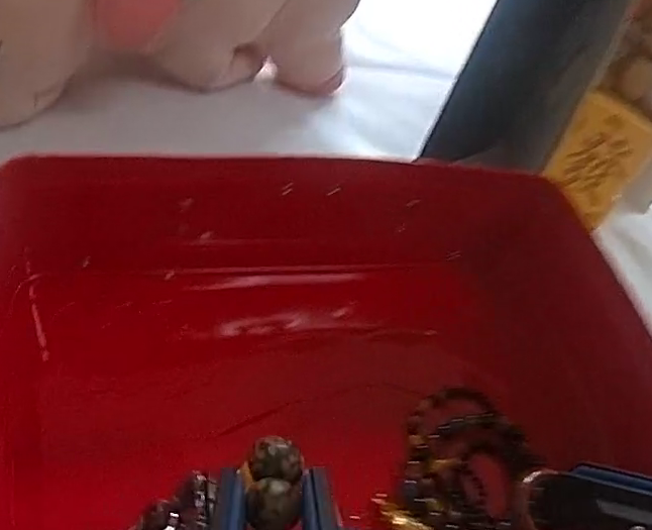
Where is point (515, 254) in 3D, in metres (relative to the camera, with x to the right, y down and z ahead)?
(0.097, -0.007, 0.308)

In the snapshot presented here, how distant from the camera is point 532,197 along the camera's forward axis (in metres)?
0.29

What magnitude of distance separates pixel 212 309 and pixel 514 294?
6.09 inches

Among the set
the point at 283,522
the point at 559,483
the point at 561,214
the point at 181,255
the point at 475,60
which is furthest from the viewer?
the point at 475,60

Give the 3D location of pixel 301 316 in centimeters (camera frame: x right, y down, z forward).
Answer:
(-1.1, 2.3, 27.3)

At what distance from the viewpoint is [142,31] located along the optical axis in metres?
0.26

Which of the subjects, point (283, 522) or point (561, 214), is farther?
point (561, 214)

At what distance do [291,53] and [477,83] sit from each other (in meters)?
0.12

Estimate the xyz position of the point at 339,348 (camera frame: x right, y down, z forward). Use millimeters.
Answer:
(6, 36, 268)

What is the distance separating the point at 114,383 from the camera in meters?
0.23

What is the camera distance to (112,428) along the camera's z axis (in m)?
0.21

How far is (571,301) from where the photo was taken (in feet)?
0.91

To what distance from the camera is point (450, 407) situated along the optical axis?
0.26 meters

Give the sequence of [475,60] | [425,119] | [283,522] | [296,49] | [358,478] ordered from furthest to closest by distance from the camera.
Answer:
[425,119] > [296,49] > [475,60] > [358,478] > [283,522]

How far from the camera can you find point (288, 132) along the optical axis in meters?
0.36

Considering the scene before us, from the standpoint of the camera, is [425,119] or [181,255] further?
[425,119]

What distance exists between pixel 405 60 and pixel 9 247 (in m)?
0.36

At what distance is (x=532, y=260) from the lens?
29.9 cm

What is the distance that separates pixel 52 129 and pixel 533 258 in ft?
0.85

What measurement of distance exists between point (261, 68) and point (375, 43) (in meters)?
0.13

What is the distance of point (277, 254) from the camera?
27.7 centimetres
